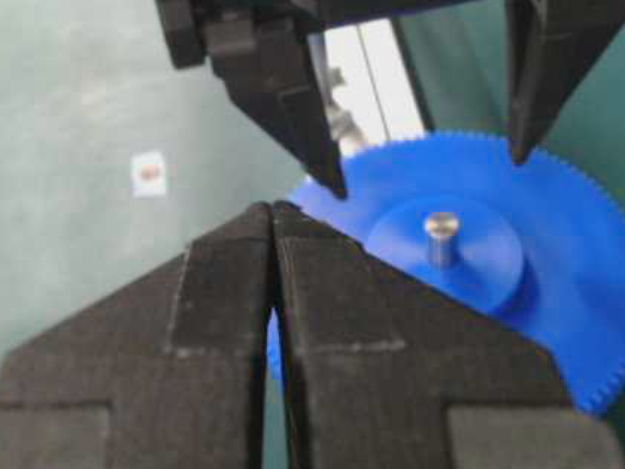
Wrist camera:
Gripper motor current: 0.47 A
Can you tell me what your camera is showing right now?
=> Dark gripper fingers are in front of a large blue toothed wheel with a metal peg at its center, on a greenish surface with a small pale square bearing a reddish-brown spot.
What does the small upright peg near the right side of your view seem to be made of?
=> Shiny metal
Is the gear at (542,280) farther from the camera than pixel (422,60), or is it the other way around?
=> Pixel (422,60).
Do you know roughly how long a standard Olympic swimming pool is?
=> 50 metres
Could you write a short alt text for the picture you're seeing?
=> A robot's black gripper near a blue gear on a green surface.
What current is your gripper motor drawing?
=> 0.47 A
